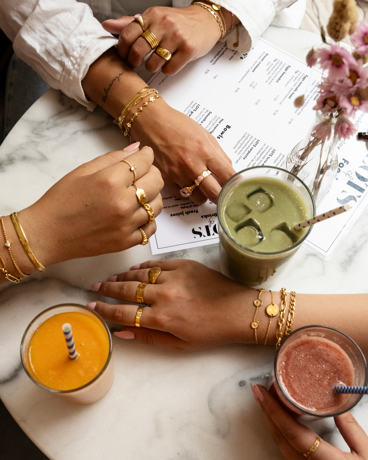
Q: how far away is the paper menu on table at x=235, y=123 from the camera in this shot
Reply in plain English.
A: The distance from the camera to the paper menu on table at x=235, y=123 is 24.3 inches.
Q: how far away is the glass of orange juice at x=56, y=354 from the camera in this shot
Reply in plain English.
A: The distance from the camera to the glass of orange juice at x=56, y=354 is 19.0 inches.
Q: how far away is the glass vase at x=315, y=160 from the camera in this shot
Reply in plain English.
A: The distance from the camera to the glass vase at x=315, y=160 is 21.7 inches.
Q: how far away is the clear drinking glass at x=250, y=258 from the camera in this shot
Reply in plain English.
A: The distance from the camera to the clear drinking glass at x=250, y=258 is 19.1 inches.
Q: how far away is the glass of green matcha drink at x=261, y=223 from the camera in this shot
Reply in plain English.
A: The distance from the camera to the glass of green matcha drink at x=261, y=223 is 19.7 inches.
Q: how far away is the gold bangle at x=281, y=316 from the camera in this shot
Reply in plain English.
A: The distance from the camera to the gold bangle at x=281, y=316 is 20.6 inches.
